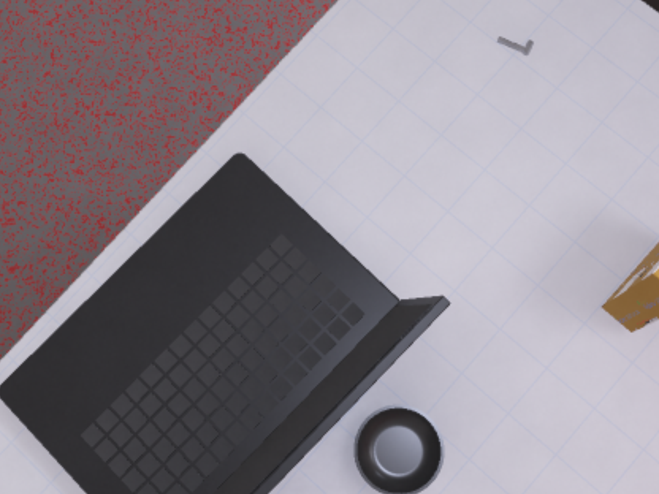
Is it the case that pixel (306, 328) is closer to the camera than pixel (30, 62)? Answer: yes
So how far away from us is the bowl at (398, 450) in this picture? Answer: 785 millimetres
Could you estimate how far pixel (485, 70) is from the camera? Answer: 862 millimetres
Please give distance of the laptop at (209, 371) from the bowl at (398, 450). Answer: 187 millimetres
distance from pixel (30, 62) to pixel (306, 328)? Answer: 1231 millimetres
